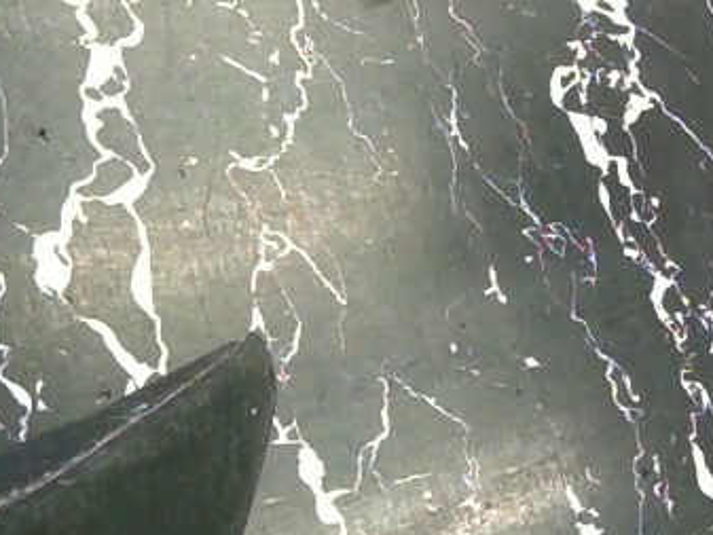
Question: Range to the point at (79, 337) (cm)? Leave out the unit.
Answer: 32.5

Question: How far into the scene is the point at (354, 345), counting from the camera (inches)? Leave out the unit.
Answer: 13.8

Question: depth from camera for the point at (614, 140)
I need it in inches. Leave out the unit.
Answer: 15.7

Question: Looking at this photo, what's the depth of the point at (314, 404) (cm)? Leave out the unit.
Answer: 34.2

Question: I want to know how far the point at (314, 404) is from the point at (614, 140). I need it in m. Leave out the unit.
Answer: 0.177

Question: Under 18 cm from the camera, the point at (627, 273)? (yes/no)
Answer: No.

